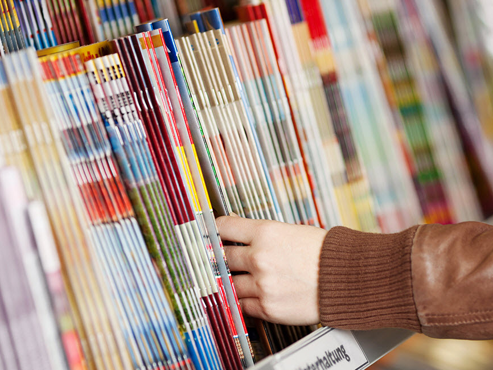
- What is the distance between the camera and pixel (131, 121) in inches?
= 19.5
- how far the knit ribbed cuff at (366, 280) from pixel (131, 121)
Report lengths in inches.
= 9.3
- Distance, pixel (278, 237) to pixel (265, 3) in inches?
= 8.9
